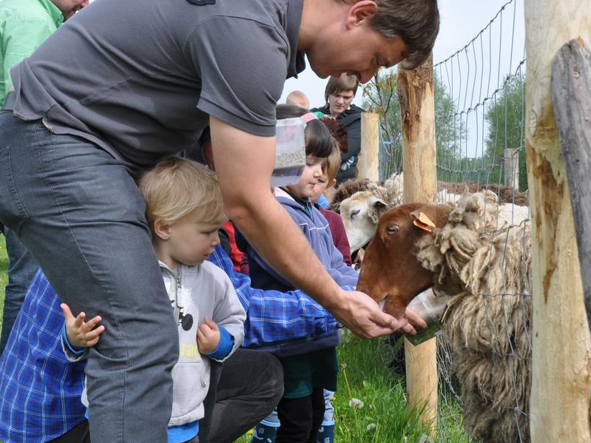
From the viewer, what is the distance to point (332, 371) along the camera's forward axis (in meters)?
3.29

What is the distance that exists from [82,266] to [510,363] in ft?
5.75

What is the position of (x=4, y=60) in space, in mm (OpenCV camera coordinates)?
(-1521, -843, 4159)

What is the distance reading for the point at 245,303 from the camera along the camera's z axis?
2989mm

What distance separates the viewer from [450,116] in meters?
4.39

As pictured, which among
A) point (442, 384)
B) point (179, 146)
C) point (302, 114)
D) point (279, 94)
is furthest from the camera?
point (442, 384)

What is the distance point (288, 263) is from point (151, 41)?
71 cm

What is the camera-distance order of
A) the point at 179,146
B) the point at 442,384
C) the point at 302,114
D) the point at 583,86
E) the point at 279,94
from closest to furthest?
the point at 583,86 → the point at 279,94 → the point at 179,146 → the point at 302,114 → the point at 442,384

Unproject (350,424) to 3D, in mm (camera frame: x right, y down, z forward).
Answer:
(301, 1112, 4294)

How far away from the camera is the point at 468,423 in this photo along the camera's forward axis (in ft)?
10.5

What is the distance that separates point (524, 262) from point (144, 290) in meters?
1.61

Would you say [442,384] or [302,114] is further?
[442,384]

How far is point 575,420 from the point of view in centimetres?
181

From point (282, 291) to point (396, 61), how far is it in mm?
1317

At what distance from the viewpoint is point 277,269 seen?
2261 millimetres

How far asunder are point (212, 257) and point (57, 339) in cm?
64

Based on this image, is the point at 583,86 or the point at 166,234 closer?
the point at 583,86

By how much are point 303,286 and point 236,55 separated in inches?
28.3

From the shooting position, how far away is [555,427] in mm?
1849

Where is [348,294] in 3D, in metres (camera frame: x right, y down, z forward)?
(0.16, 0.22, 2.40)

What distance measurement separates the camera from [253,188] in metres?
2.04

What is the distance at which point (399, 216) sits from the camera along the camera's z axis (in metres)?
3.48

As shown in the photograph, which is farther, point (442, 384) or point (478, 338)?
point (442, 384)
